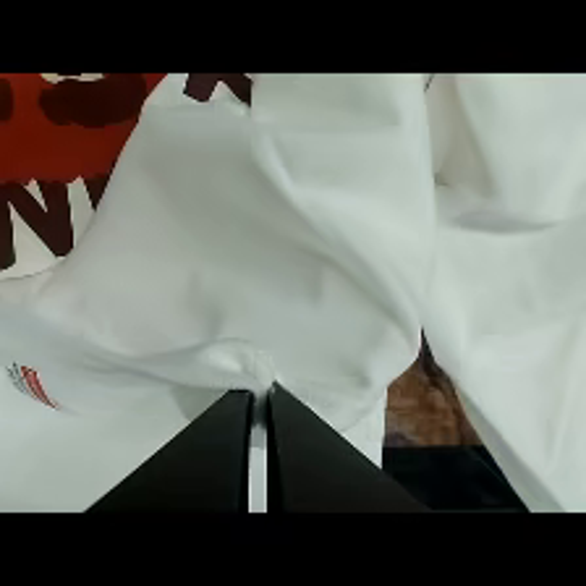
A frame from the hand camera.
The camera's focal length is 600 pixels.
Of the two, pixel [66, 121] and pixel [498, 485], which one is farther back?
=> That's pixel [498, 485].
Estimate how far from the lens pixel [103, 139] is. Report lengths in mm.
=> 284 mm from the camera.
What's the z-distance of pixel [425, 385] from the camera? Report lengths in mm.
=> That's 345 mm.
